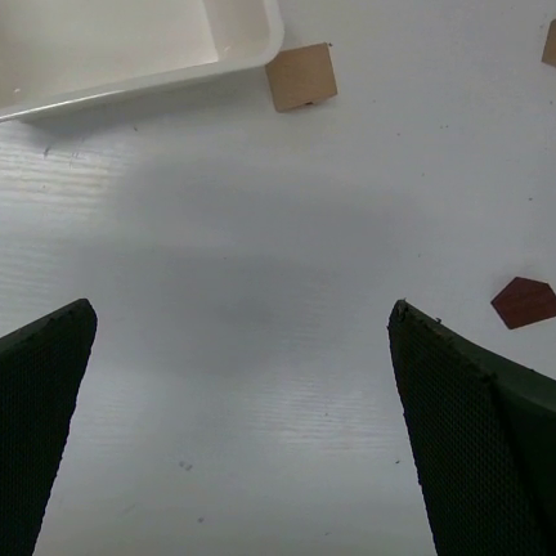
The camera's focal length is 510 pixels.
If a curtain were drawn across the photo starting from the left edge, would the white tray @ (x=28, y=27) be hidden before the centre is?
Yes
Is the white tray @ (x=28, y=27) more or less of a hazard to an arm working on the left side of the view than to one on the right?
More
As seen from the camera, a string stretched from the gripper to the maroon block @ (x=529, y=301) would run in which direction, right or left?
Right
